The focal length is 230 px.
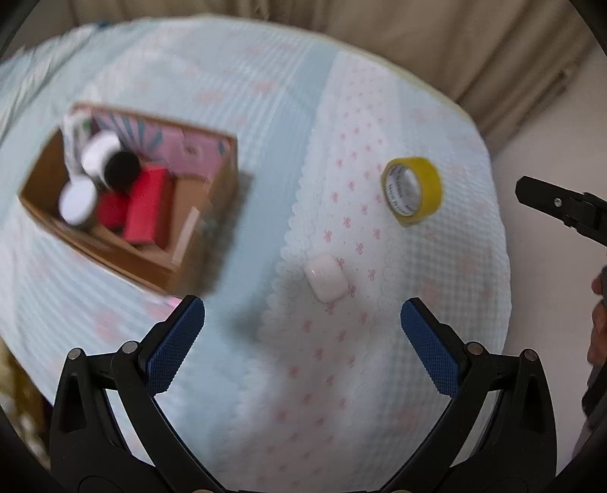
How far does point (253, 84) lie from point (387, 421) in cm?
59.9

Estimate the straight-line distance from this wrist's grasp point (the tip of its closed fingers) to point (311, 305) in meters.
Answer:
0.151

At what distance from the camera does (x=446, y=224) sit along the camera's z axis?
1.192 feet

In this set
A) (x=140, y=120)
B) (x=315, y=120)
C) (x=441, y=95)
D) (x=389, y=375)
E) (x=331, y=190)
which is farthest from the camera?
(x=441, y=95)

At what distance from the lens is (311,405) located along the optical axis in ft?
0.742

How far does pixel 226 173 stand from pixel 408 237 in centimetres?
27.2

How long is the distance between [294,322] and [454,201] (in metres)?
0.372

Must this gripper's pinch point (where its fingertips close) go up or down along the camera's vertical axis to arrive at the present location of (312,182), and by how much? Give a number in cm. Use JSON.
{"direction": "up", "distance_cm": 10.9}

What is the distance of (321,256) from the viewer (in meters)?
0.293

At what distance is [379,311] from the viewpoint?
0.943 feet

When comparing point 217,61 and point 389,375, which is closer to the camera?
point 389,375

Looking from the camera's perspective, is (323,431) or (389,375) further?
(389,375)

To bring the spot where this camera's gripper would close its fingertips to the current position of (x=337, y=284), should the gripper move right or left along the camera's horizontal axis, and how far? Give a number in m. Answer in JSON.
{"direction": "right", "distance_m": 0.041}

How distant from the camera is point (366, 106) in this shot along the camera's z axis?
1.364ft

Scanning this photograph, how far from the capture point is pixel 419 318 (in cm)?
8.8

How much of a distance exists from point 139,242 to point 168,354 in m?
0.204

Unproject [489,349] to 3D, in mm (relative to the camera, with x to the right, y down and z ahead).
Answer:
(351, 217, 299)

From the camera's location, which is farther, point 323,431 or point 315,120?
point 315,120

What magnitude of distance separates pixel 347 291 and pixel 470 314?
245 mm

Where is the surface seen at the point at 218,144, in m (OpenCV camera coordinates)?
(-0.094, -0.099, 0.232)

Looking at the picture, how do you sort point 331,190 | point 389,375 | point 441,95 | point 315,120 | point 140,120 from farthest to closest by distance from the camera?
1. point 441,95
2. point 315,120
3. point 331,190
4. point 389,375
5. point 140,120

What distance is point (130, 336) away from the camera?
204 millimetres

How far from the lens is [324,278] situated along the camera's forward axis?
0.932ft

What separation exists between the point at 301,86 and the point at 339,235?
311mm

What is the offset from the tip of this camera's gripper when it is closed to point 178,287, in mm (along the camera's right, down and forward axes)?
(-107, 10, 47)

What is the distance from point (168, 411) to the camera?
183 mm

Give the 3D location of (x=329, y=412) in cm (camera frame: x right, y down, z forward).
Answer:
(3.1, 21.8, 22.6)
